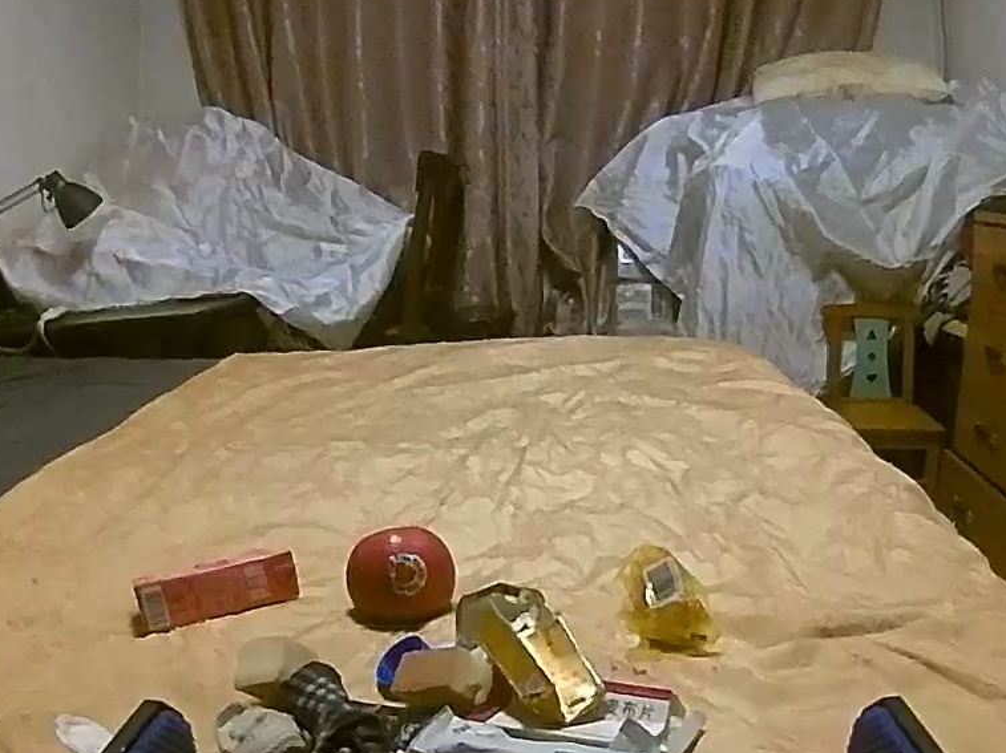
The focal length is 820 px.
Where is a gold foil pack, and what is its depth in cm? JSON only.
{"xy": [530, 652], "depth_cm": 46.1}
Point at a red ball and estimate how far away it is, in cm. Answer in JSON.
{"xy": [400, 575], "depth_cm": 56.5}
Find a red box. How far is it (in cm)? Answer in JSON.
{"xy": [218, 588], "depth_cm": 59.0}
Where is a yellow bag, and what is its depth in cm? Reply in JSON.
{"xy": [666, 599], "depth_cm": 53.2}
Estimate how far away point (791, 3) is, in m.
2.369
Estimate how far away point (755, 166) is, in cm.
198.8
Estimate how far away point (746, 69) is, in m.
2.463
